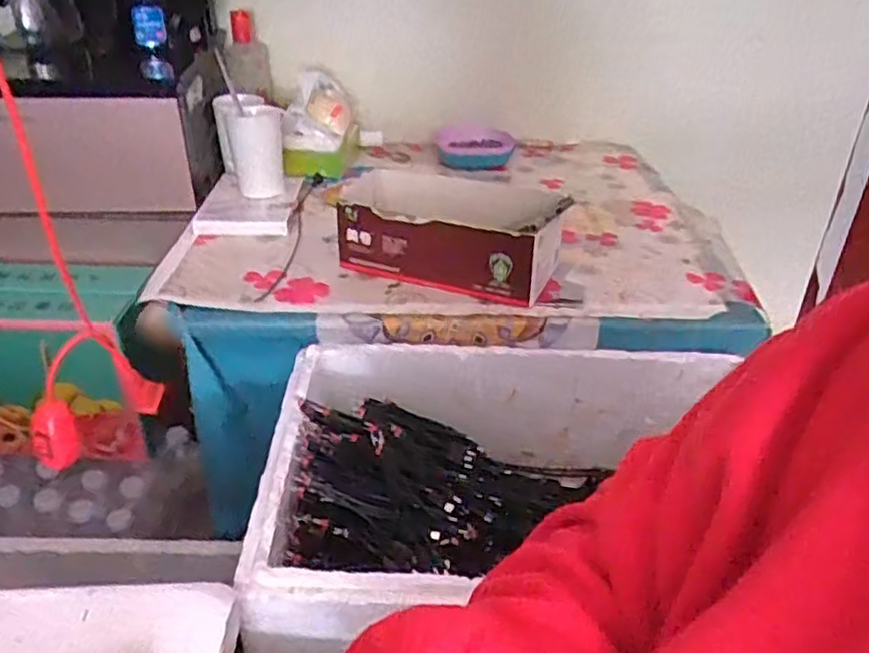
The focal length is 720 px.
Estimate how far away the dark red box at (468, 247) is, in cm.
89.9
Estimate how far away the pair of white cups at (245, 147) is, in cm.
106.0
